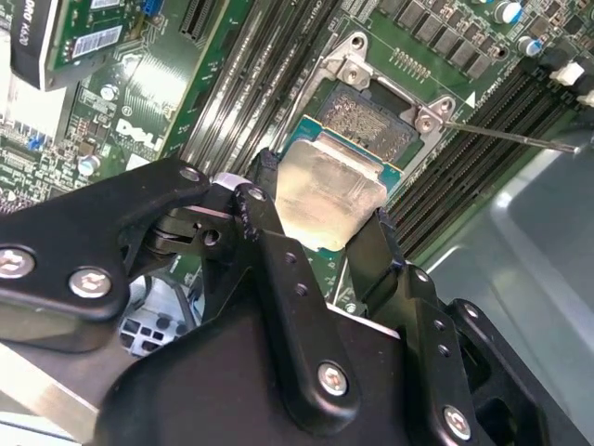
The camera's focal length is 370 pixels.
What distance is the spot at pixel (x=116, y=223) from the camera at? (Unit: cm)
7.5
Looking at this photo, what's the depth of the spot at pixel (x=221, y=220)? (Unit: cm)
10.6
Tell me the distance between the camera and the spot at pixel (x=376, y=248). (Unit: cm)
13.5
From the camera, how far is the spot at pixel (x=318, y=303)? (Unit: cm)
7.7
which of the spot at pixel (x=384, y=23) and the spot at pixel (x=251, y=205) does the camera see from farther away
spot at pixel (x=384, y=23)
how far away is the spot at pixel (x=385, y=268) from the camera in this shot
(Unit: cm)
12.5
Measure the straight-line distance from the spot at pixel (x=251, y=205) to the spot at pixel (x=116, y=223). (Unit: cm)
4.0
